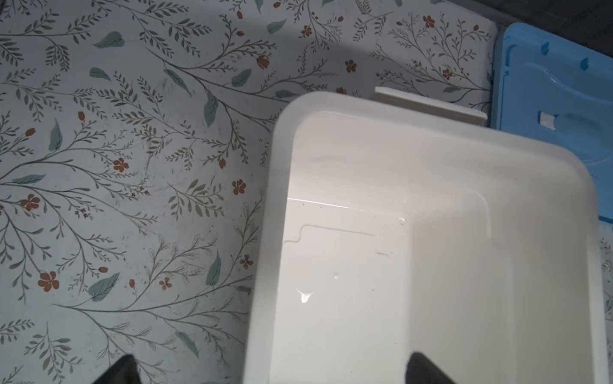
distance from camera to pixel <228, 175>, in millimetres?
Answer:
325 millimetres.
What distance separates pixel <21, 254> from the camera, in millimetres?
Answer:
248 millimetres.
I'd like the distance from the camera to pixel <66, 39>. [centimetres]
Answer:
29.4 centimetres.
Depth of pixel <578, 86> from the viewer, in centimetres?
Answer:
50.8 centimetres.
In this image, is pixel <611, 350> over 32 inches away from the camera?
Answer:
Nope.
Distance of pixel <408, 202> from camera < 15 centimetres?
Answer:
Nope.
